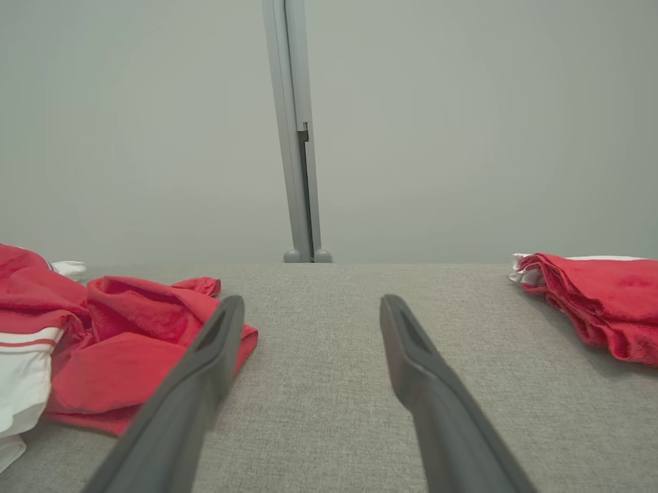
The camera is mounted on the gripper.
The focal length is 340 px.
1. If you stretched a string from the spot at [323, 379] straight to the spot at [160, 139], how long would it be? Say it as you would aloud.
Sixty-eight centimetres.
2. If you stretched a string from the spot at [109, 331] straight to the spot at [77, 22], how long would it be? Say it as you would aloud.
Seventy-two centimetres.
3. If you stretched a string from the spot at [270, 435] straight to the spot at [75, 143], how long would it be? Say it as you would aloud.
Eighty-four centimetres.
4. Could you estimate how much farther the spot at [160, 139] is from the camera than the spot at [270, 435]? Say it as you would aloud.
Fifty-three centimetres.
5. Depth to the spot at [323, 379], please. Say it as you would aloud.
Twenty-two centimetres.
6. Is the spot at [109, 331] nearer than 40 centimetres to the camera or not?
Yes.
7. Let me know the depth of the spot at [77, 22]. Say it as you would aloud.
Sixty-four centimetres.
8. Which of the spot at [75, 143] and the spot at [22, 447] is at the greater distance from the camera?
The spot at [75, 143].
